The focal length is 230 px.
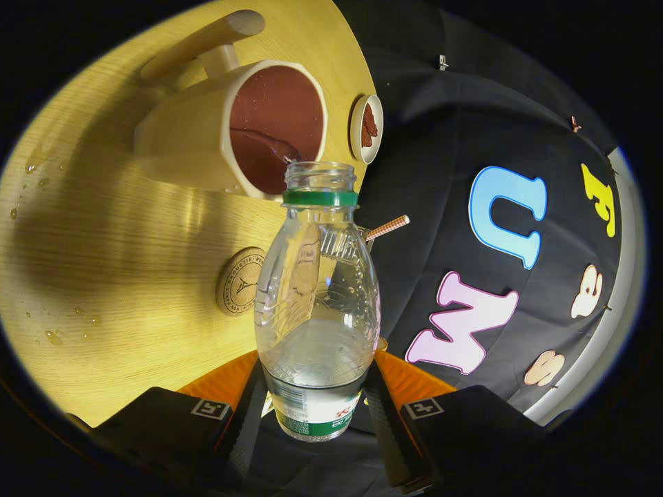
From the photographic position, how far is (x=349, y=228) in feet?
0.311

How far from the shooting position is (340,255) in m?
0.091

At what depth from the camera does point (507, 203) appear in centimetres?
52.8

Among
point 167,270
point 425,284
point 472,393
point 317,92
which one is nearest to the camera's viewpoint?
point 472,393

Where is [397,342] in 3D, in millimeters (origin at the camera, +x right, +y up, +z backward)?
(204, -324, -611)

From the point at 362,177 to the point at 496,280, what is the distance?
52.6 centimetres

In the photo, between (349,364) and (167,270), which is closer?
(349,364)

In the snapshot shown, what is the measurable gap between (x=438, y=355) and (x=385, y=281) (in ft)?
1.074

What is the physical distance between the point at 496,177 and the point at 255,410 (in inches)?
31.55

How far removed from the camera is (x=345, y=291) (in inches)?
3.61

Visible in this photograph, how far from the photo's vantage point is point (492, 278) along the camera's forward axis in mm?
539

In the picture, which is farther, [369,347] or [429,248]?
[429,248]

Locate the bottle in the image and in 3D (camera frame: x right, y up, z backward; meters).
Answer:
(316, 310), at (-0.006, -0.029, -0.089)

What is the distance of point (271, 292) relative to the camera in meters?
0.092

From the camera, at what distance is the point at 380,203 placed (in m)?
0.640

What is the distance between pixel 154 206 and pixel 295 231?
4.82 inches

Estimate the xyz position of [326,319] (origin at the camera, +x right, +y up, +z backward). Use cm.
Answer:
(-0.2, -3.4, -9.0)

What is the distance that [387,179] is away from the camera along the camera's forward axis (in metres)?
0.640
